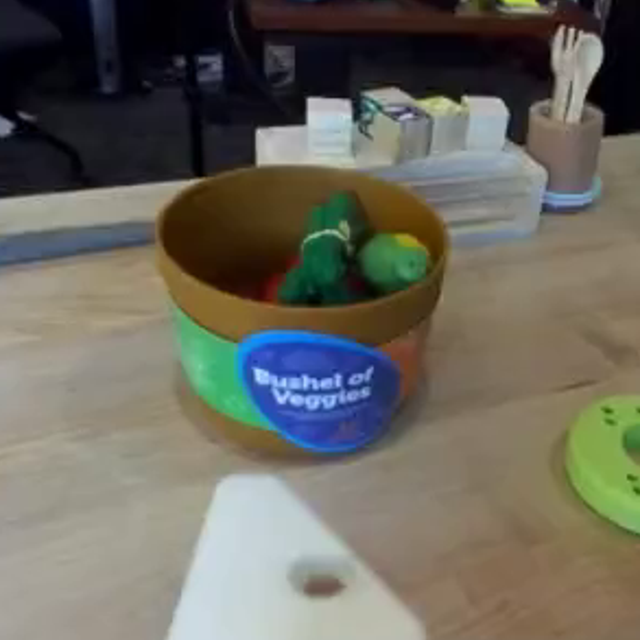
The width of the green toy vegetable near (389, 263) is 0.028 metres.
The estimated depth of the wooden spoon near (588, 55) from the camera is 0.627 metres.
